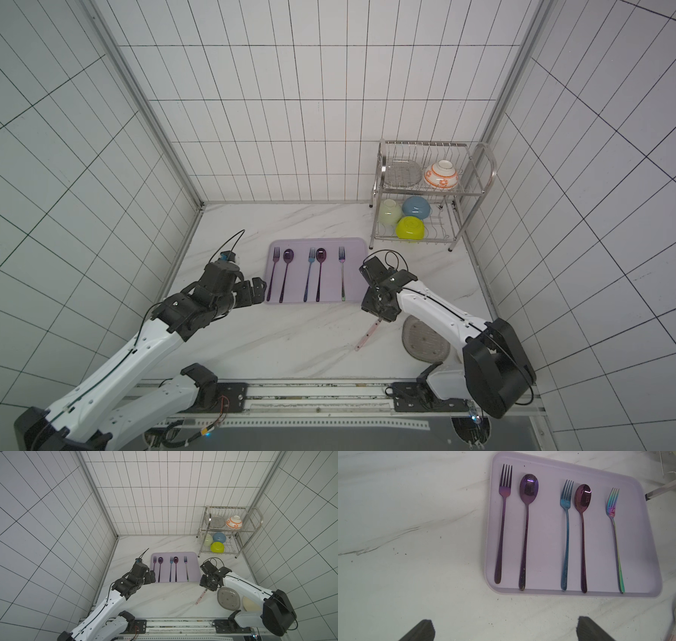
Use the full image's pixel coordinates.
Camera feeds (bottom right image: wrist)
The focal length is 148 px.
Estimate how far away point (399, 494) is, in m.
0.255
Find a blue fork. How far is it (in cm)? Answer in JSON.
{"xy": [566, 499], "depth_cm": 31.8}
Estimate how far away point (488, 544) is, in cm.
26.5
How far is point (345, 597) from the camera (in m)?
0.210
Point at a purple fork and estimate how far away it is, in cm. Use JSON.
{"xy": [503, 517], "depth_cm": 27.8}
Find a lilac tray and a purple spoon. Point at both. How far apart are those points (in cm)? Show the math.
Lilac tray: at (544, 544), depth ~ 28.7 cm
Purple spoon: at (528, 486), depth ~ 28.9 cm
Offset in the image plane ~ 11.1 cm
Depth offset = 28.9 - 28.7 = 0.2 cm
Distance = sqrt(offset in the image plane**2 + depth offset**2) = sqrt(11.1**2 + 0.2**2) = 11.1 cm
